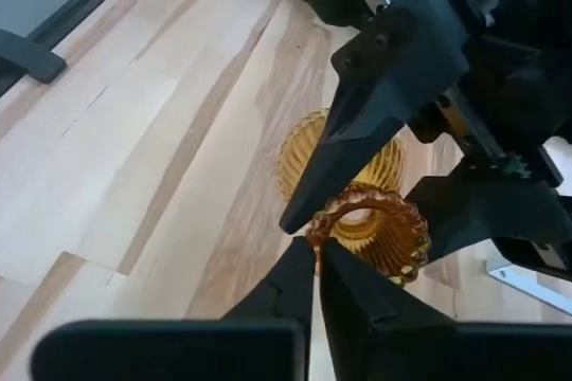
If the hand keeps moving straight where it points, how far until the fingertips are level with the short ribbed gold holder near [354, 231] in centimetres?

0.7 cm.

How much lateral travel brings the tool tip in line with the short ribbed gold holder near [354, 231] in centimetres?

1.3 cm right.

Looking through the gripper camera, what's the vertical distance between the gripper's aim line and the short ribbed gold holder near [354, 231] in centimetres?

0.4 cm up.

